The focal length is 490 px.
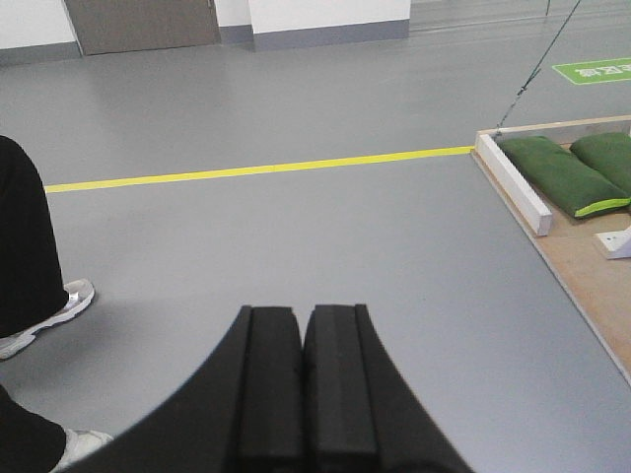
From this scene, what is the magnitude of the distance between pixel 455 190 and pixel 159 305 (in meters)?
1.02

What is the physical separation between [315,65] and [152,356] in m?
2.03

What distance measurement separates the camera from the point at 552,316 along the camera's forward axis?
1.20 m

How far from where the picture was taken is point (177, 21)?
3193mm

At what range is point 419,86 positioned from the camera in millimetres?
2417

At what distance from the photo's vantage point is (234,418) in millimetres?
90

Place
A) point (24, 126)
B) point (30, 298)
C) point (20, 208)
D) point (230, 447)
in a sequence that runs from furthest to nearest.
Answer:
point (24, 126)
point (30, 298)
point (20, 208)
point (230, 447)

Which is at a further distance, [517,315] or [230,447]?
[517,315]

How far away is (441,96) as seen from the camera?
230.7 centimetres

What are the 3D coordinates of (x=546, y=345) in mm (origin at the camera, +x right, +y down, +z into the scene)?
(560, 305, 1131)

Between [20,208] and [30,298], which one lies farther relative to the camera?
[30,298]

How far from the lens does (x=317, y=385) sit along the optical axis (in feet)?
0.33

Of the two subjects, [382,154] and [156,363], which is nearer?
[156,363]

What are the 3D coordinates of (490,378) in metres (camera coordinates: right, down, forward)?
(0.409, 0.363, 1.074)

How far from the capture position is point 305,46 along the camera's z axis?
10.047ft

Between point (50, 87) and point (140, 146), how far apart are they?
1.16 meters

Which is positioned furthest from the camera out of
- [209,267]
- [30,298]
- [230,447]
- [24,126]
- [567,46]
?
[567,46]

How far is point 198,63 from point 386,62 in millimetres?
1145

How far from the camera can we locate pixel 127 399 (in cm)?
111.4

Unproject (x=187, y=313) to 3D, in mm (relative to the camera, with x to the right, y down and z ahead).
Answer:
(-313, 271, 1314)

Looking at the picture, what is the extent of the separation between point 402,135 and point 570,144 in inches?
24.09

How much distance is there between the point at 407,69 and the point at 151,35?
5.708 feet

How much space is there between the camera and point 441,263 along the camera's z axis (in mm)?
1381
